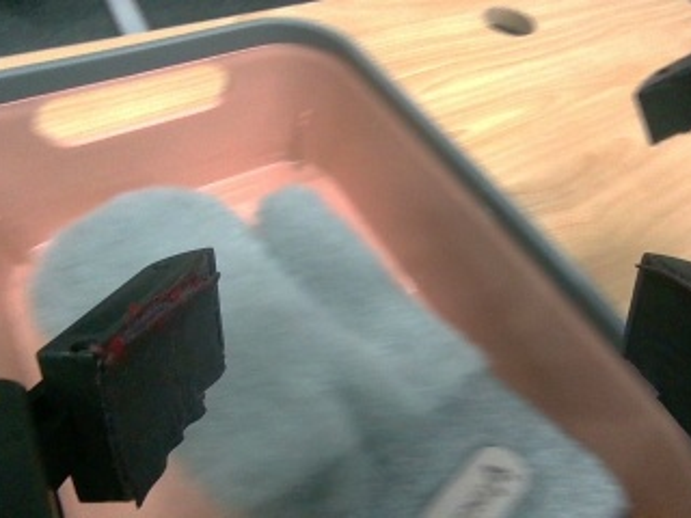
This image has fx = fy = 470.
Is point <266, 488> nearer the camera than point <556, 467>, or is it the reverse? point <556, 467>
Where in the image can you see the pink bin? <482, 270>
